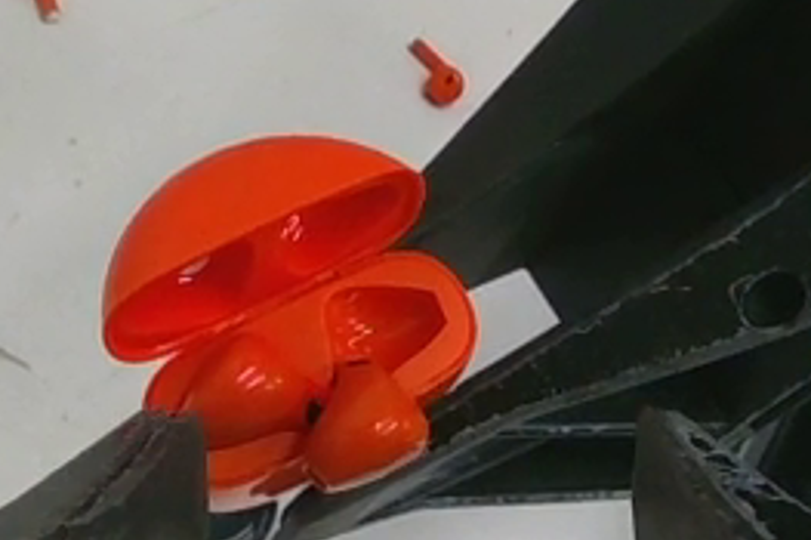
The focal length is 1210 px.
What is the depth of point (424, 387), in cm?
16.6
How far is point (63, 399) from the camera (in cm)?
39.7
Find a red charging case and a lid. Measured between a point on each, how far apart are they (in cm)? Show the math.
Red charging case: at (306, 337), depth ~ 16.3 cm
Lid: at (266, 214), depth ~ 15.2 cm
Difference in the image plane ~ 1.6 cm
Depth difference = 16.3 - 15.2 = 1.1 cm
Distance = sqrt(difference in the image plane**2 + depth difference**2) = sqrt(1.6**2 + 1.1**2) = 1.9 cm
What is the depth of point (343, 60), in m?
0.500
